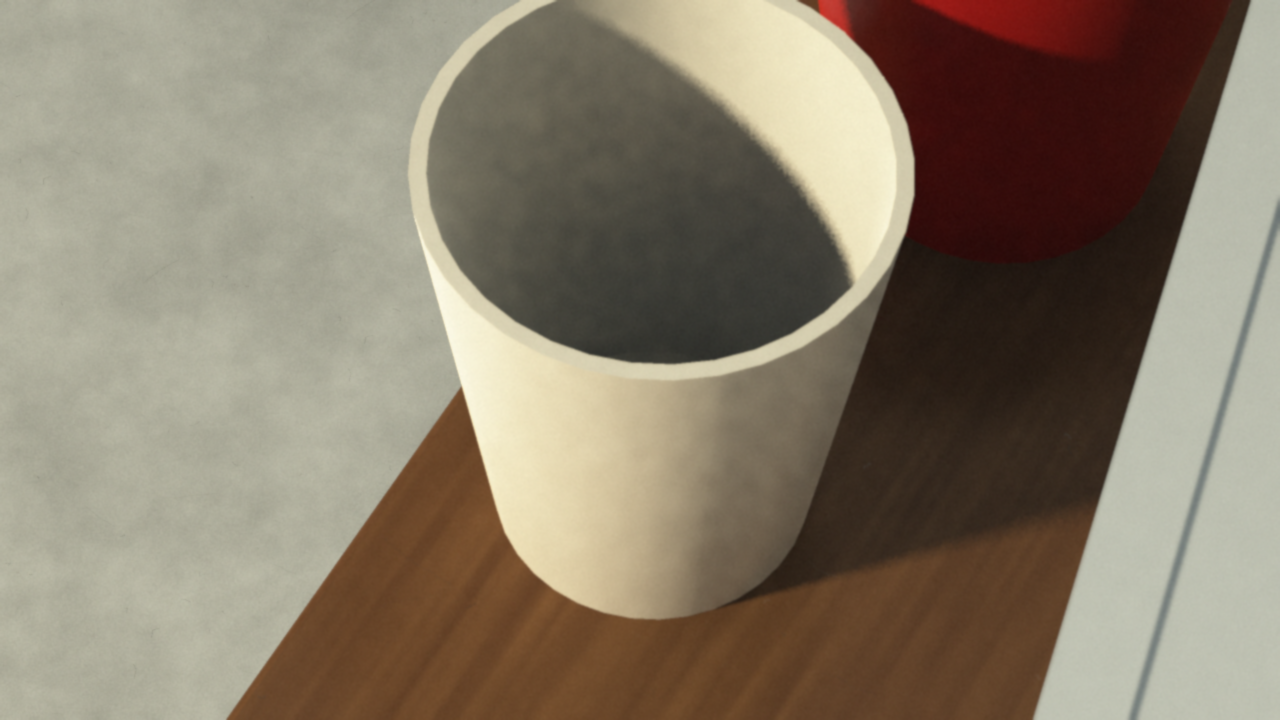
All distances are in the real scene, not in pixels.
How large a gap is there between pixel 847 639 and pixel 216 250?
3.566 ft

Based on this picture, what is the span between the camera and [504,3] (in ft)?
6.20

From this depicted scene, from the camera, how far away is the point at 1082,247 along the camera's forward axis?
803 mm

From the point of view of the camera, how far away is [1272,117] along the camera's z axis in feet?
1.63

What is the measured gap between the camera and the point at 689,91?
0.73 m

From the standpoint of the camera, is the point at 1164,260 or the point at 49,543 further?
the point at 49,543

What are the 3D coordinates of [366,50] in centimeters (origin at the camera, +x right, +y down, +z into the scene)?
(-12.4, -14.0, 187.4)

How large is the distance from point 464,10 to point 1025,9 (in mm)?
1188

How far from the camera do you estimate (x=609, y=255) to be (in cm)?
76.1

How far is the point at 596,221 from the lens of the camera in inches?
29.64

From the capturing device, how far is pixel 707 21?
0.71m

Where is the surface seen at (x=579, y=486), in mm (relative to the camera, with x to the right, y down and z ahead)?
(-10, 22, 710)

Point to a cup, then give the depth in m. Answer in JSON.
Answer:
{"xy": [658, 253], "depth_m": 0.762}

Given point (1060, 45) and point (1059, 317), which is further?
point (1059, 317)

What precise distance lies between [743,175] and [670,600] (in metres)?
0.08

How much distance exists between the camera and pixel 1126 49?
28.72 inches

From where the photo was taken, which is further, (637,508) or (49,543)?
(49,543)

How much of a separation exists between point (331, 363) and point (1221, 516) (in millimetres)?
1331
